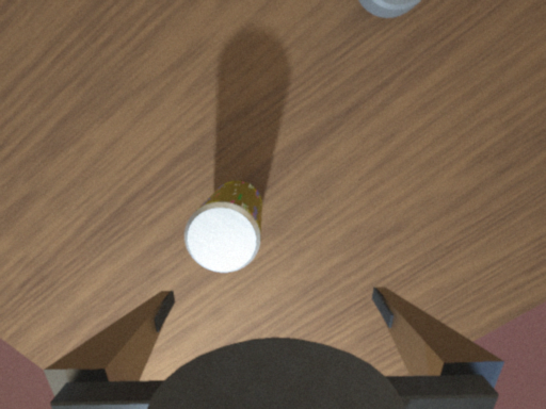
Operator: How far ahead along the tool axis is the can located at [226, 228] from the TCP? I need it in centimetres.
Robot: 9 cm.
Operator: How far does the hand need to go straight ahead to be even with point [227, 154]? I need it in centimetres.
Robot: 22 cm.
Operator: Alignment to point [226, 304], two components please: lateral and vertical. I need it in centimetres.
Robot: 7 cm left / 18 cm down.
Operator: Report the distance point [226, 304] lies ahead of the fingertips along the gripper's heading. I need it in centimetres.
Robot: 21 cm.
